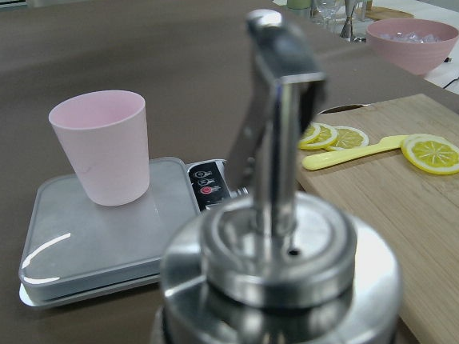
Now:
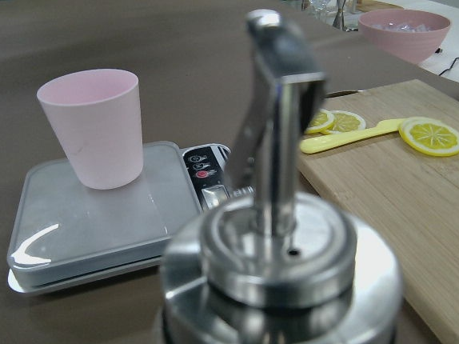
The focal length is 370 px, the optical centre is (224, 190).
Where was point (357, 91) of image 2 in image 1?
[362, 105]
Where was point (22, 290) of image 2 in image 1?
[33, 303]
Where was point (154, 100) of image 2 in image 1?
[162, 113]
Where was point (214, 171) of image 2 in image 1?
[218, 187]
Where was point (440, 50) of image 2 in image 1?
[448, 59]
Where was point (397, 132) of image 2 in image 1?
[400, 149]
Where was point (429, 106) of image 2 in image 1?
[433, 121]
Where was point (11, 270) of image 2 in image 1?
[22, 285]
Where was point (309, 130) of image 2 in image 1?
[312, 146]
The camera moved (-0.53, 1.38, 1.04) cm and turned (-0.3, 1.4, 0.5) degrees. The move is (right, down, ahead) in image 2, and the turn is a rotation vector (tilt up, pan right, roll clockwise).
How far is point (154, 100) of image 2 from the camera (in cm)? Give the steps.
Same point in image 1: (162, 113)
Lens distortion: small
Without the rotation = (162, 113) rotated by (0.3, -1.4, -0.5) degrees = (152, 111)
Disparity in y = 111 - 100 = 11 px
Pixels from centre = 111 - 190 = -79 px
Depth = (focal length × move down - pixels from centre × move ahead) / disparity = (370 × 1.38 - (-79) × 1.04) / 11 = (510.6 - (-82.16)) / 11 = 592.76 / 11 = 53.9 cm
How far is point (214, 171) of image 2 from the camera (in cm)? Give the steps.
Same point in image 1: (218, 187)
Lens distortion: small
Without the rotation = (218, 187) rotated by (0.3, -1.4, -0.5) degrees = (209, 185)
Disparity in y = 185 - 171 = 14 px
Pixels from centre = 185 - 190 = -5 px
Depth = (focal length × move down - pixels from centre × move ahead) / disparity = (370 × 1.38 - (-5) × 1.04) / 14 = (510.6 - (-5.2)) / 14 = 515.8 / 14 = 36.8 cm
